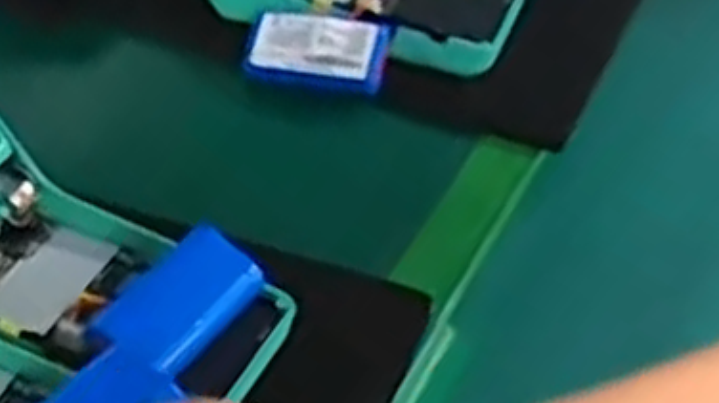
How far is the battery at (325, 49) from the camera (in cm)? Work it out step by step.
Endpoints: (247, 40), (386, 60)
Actual span ~ 6.8 cm
Span in the image = sqrt((386 - 247)**2 + (60 - 40)**2) = 140 px
Focal length ~ 1250 px
Depth = focal length * actual span / span in the image = 1250 * 6.8 / 140 = 60.7 cm
